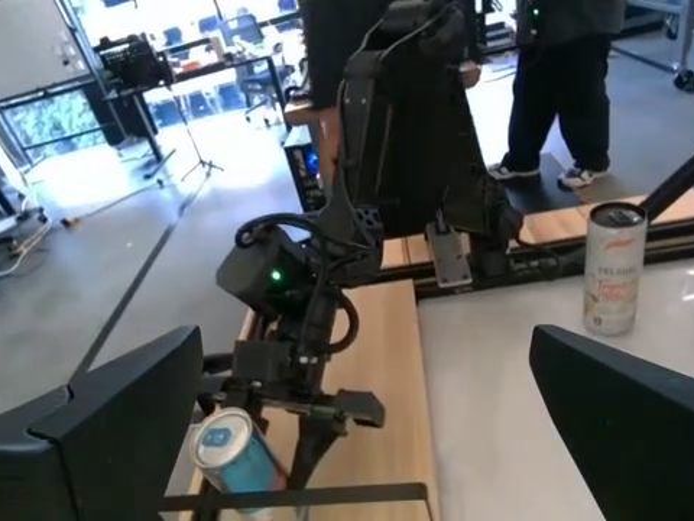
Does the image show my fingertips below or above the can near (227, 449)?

Above.

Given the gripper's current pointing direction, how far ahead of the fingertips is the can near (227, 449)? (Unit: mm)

Roughly 188 mm.

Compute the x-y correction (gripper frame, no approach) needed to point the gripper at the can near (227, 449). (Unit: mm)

84 mm to the left; 198 mm down.

